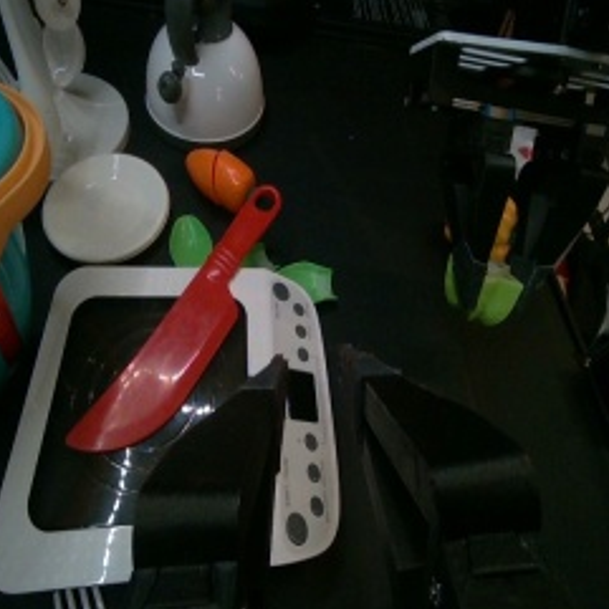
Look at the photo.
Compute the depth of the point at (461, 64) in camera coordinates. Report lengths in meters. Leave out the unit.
0.181
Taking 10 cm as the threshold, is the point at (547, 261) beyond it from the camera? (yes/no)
yes
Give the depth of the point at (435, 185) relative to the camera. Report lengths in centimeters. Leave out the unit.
42.0
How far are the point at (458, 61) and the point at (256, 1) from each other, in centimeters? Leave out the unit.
38.3
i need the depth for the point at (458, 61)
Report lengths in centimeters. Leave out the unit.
18.1
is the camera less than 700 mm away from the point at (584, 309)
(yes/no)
yes
